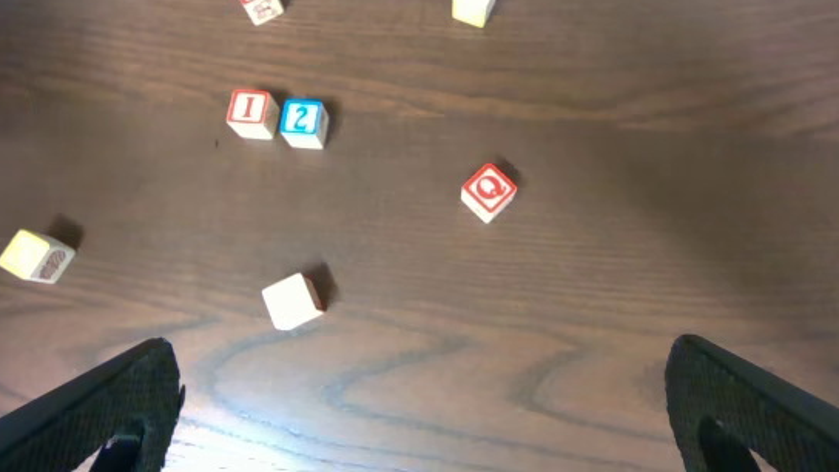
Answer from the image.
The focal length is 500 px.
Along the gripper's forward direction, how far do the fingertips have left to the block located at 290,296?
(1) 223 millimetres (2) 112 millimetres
(1)
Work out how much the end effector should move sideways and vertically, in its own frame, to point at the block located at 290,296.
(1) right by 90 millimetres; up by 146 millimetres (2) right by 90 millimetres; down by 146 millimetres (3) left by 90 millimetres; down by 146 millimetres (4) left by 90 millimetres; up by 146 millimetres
(3)
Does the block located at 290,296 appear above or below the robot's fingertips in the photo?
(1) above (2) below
(1)
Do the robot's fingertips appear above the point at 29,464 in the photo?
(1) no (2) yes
(2)
